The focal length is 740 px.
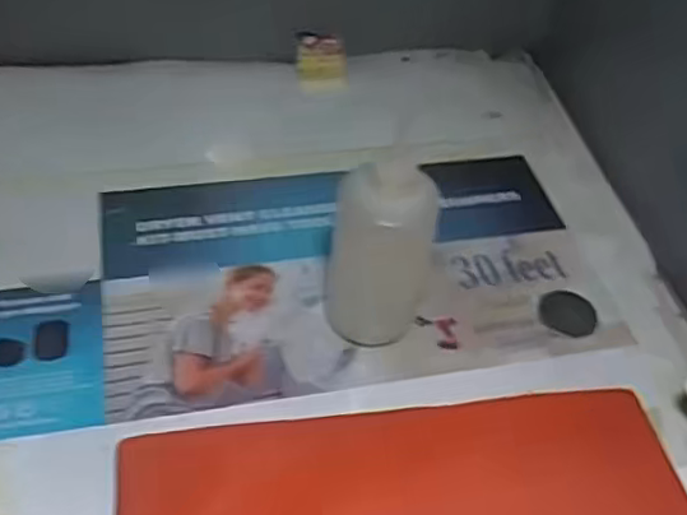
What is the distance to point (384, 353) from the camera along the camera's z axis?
59.7cm

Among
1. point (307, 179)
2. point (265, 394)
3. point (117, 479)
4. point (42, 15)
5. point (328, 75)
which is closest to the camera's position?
point (117, 479)

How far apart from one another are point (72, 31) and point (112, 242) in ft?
3.044

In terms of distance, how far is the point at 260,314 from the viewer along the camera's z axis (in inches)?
24.25

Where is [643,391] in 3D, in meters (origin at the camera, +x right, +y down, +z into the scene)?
(0.234, 0.105, 0.585)

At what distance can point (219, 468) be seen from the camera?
504 millimetres

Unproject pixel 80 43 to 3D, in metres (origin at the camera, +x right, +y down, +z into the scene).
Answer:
(-0.509, -0.413, 1.427)

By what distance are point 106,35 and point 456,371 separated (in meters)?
1.153

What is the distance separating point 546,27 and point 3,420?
0.731 metres

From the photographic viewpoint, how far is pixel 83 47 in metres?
1.431

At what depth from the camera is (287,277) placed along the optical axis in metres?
0.651

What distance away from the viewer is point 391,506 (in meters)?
0.497

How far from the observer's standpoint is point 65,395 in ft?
1.807

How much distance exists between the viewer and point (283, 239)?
68.7 cm

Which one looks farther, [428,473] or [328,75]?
[328,75]

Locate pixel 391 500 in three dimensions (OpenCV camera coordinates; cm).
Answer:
(3.3, 16.3, 50.0)

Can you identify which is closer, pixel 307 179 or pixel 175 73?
pixel 307 179

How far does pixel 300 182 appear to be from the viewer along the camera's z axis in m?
0.718

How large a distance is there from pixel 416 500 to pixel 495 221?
32.1 centimetres

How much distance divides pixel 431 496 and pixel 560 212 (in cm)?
35.9

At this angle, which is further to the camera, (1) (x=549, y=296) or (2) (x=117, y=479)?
(1) (x=549, y=296)

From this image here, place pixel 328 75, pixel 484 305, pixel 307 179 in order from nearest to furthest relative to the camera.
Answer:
pixel 484 305 < pixel 307 179 < pixel 328 75

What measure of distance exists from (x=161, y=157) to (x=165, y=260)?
0.960 feet
